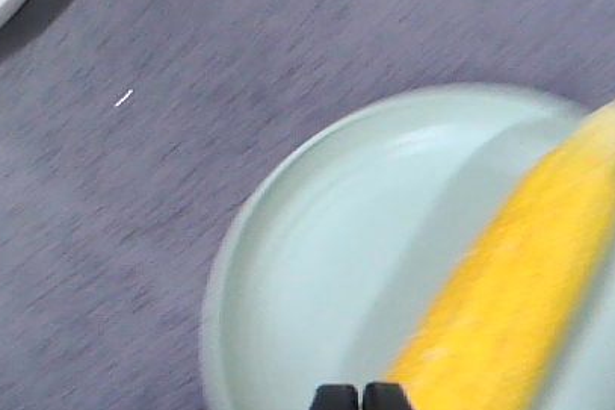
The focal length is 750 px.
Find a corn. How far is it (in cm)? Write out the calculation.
Pixel: (475, 362)
Edge pixels: (468, 252), (577, 308)
Size in the image = √((577 - 468)² + (308 - 252)²) = 123 px
Real size ≈ 4.2 cm
Distance from the camera = focal length · real size / size in the image = 750 · 4.2 / 123 = 25.6 cm
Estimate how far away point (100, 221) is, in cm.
33.3
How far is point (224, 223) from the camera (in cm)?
32.8
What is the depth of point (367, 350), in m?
0.290
